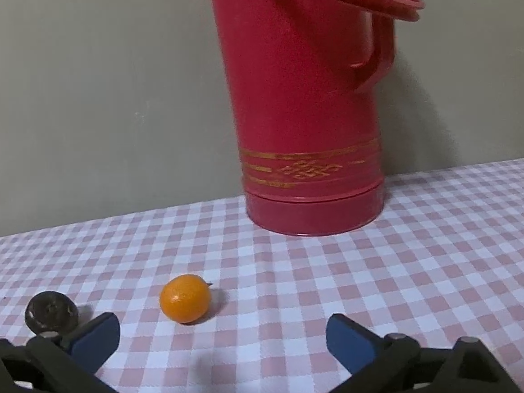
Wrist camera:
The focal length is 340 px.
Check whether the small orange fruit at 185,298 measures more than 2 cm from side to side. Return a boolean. True
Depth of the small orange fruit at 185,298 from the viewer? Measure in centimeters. Roughly 21 cm
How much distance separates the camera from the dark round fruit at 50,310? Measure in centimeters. Roughly 22 cm
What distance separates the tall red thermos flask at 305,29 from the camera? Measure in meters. Roughly 0.21 m
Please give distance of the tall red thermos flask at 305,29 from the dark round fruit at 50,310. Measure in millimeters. Roughly 281 mm
